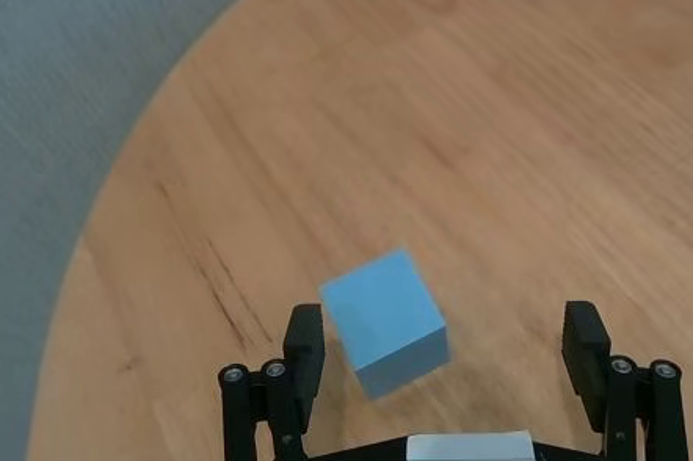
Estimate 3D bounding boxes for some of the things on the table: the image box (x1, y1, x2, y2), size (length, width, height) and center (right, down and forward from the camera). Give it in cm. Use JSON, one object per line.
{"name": "blue cube", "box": [320, 251, 448, 398], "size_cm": [3.1, 2.9, 3.1], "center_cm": [1.4, 3.2, 20.1]}

